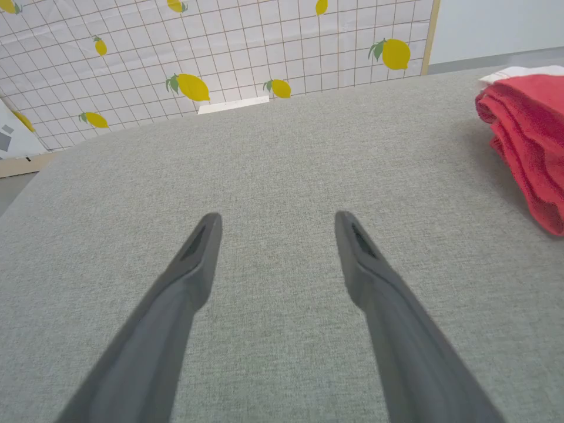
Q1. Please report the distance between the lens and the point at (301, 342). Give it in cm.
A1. 16.2cm or so.

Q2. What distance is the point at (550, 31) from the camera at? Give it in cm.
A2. 95.9cm or so.

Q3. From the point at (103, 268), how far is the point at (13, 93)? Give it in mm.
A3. Approximately 985mm.

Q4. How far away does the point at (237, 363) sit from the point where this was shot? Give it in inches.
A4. The depth is 6.3in.

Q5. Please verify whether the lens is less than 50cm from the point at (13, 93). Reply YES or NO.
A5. NO

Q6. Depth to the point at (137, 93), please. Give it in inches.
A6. It's 32.8in away.

